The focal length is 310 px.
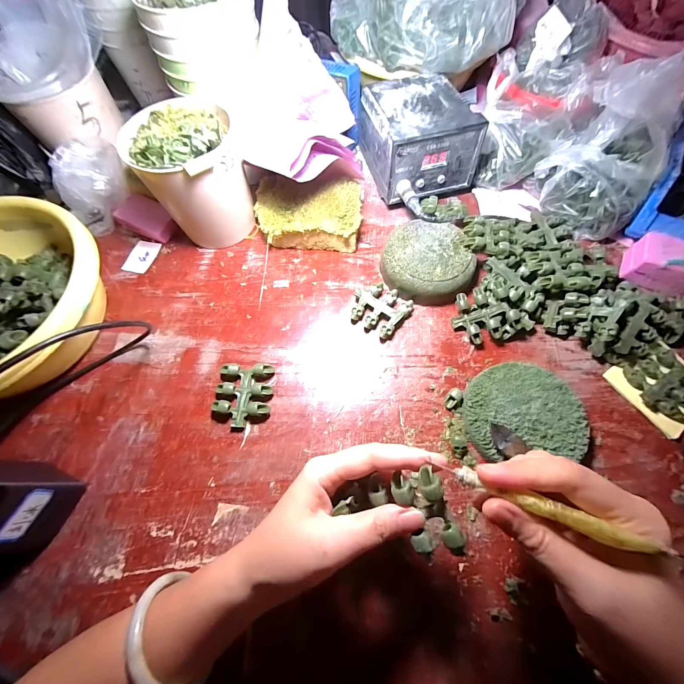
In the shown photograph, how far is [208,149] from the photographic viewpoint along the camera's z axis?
0.981 feet

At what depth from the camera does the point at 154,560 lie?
0.865 feet

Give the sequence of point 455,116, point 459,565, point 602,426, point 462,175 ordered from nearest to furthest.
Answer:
point 459,565 → point 602,426 → point 455,116 → point 462,175

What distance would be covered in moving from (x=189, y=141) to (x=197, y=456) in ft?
1.011

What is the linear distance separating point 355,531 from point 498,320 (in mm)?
248

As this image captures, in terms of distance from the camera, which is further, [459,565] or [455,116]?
[455,116]

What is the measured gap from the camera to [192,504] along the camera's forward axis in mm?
281

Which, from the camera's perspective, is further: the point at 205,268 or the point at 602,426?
the point at 205,268

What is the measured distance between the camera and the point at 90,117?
1.238ft

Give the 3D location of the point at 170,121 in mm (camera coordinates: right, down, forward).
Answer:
(-174, -224, 314)

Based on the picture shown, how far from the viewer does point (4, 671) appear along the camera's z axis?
233 mm

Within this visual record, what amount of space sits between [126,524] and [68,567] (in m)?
0.051

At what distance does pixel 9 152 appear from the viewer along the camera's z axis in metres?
0.368

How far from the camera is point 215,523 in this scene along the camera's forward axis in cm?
27.4

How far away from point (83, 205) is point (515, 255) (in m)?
0.520

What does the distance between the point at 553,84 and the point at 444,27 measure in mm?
154

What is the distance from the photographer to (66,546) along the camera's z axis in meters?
0.269

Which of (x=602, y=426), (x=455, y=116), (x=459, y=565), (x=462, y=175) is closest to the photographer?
(x=459, y=565)

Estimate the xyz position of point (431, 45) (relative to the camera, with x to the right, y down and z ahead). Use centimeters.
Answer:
(10.9, -36.0, 37.5)

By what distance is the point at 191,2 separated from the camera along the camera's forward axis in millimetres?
290

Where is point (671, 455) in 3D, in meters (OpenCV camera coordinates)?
(0.304, 0.105, 0.285)

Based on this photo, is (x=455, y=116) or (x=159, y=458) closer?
(x=159, y=458)

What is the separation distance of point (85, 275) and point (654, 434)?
1.852ft
